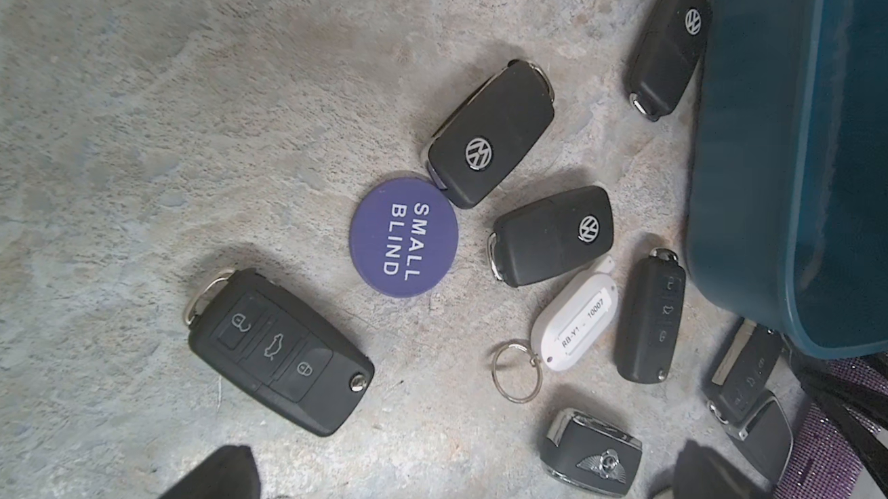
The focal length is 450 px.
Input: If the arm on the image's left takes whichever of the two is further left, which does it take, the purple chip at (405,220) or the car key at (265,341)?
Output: the car key
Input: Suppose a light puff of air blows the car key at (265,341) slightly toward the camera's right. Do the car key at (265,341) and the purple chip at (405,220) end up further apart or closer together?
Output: closer together
